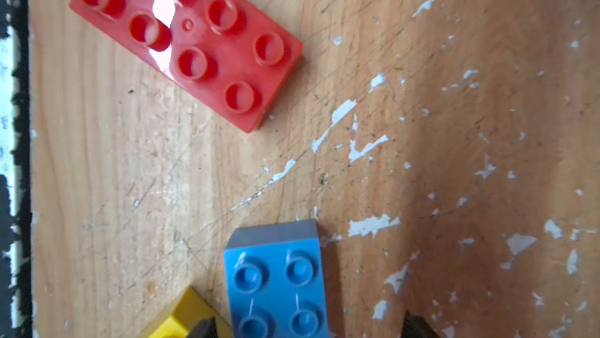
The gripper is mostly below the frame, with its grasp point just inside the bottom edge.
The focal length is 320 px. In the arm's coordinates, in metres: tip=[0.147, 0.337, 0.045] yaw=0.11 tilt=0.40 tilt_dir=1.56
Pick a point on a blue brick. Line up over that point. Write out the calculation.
Blue brick: at (283, 334)
Spot straight below the gripper: (312, 317)
Error right in the image ≈ -0.010 m
Error up in the image ≈ -0.007 m
Image right, in the arm's axes = (cos(yaw), sin(yaw)) = (cos(0.11), sin(0.11)) = (0.994, 0.110)
Image up, in the arm's axes = (-sin(yaw), cos(yaw)) = (-0.110, 0.994)
Move = error right × image right + error up × image up = -0.010 × (0.994, 0.110) + (-0.007) × (-0.110, 0.994) = (-0.009, -0.008) m
New position = tip + move = (0.147, 0.337) + (-0.009, -0.008) = (0.138, 0.329) m
Distance to move = √((-0.009)² + (-0.008)²) = 0.012 m
Lined up to begin with (within 0.02 m)? 0.012 < 0.02, so yes
